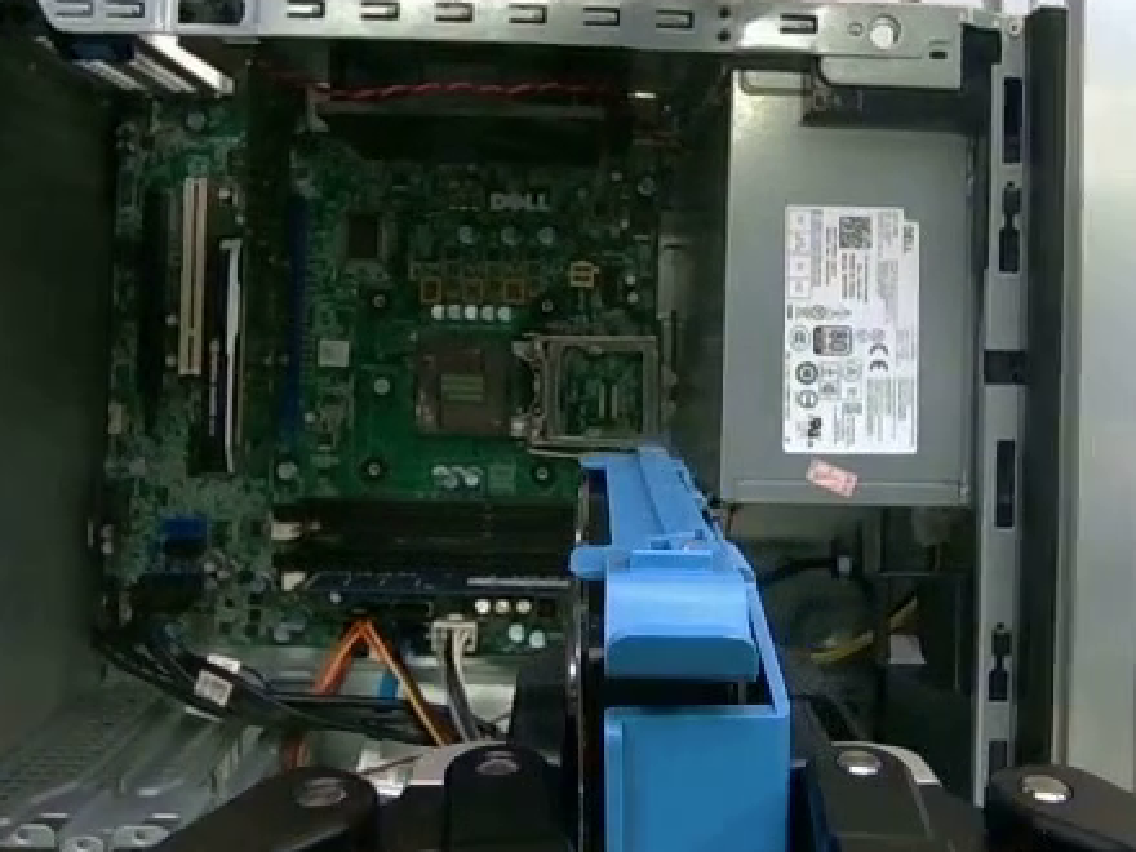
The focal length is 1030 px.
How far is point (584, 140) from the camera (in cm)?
36.3
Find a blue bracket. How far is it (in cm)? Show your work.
Pixel: (693, 770)
Edges: (608, 691), (780, 672)
Apparent size = √((780 - 608)² + (691 - 672)²) = 173 px
True size ≈ 2.1 cm
Depth = focal length · true size / apparent size = 1030 · 2.1 / 173 = 12.5 cm
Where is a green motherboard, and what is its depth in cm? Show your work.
Pixel: (378, 336)
Edges: (115, 358), (662, 375)
Apparent size = √((662 - 115)² + (375 - 358)²) = 547 px
True size ≈ 24.2 cm
Depth = focal length · true size / apparent size = 1030 · 24.2 / 547 = 45.6 cm
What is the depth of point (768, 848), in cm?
11.7
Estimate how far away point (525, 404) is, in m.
0.456
